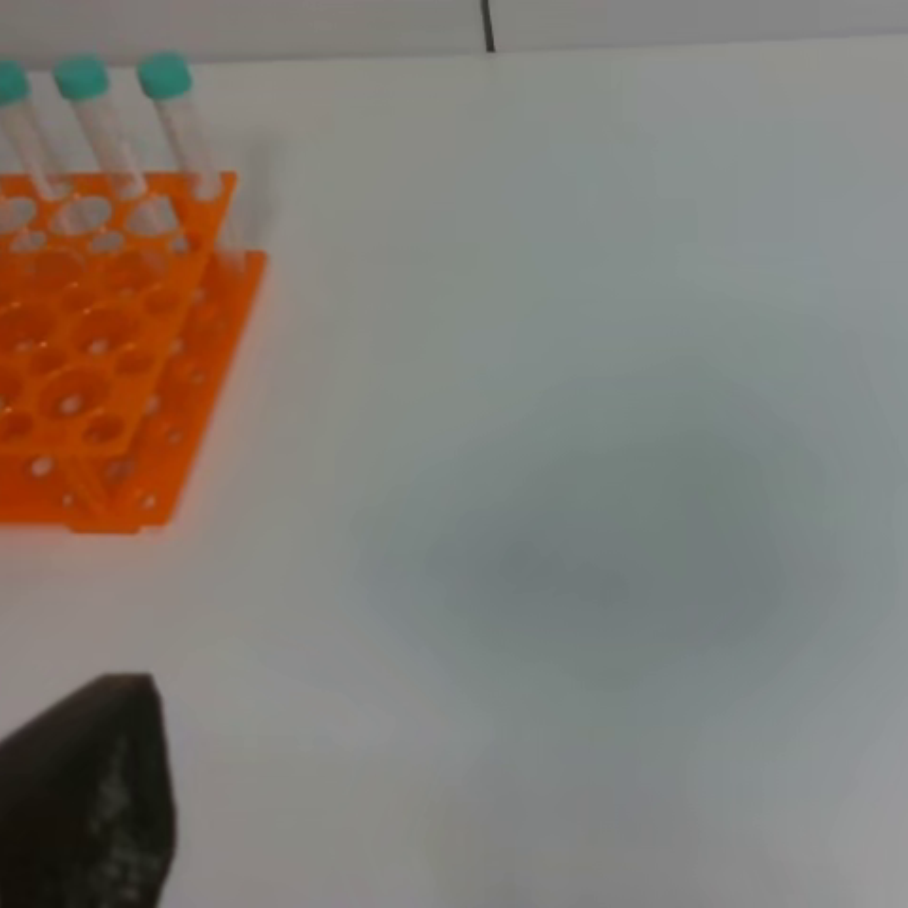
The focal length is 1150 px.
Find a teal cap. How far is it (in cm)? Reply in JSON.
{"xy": [163, 74], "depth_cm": 46.8}
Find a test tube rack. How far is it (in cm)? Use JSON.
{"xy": [108, 326], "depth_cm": 47.4}
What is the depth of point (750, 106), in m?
0.632
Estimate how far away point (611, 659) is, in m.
0.413
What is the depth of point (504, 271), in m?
0.552
